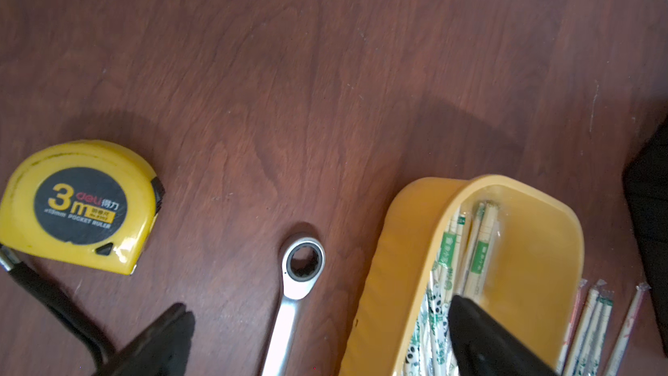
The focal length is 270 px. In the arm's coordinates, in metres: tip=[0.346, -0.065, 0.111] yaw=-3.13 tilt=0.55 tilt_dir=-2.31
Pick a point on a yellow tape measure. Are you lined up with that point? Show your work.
Yellow tape measure: pixel (76, 204)
Spot straight below the gripper: (270, 219)
Gap right in the picture ≈ -0.094 m
Gap up in the picture ≈ 0.026 m
Picture right, in the arm's axes = (cos(yaw), sin(yaw)) = (cos(-3.13), sin(-3.13)) = (-1.000, -0.012)
Picture up, in the arm's axes = (-sin(yaw), cos(yaw)) = (0.012, -1.000)
Move = gap right × picture right + gap up × picture up = -0.094 × (-1.000, -0.012) + 0.026 × (0.012, -1.000) = (0.094, -0.025) m
Goal = tip + move = (0.346, -0.065) + (0.094, -0.025) = (0.440, -0.090) m
Distance to move = √(0.094² + (-0.025)²) = 0.097 m
Lined up (within 0.02 m)? 0.097 ≥ 0.02, so no
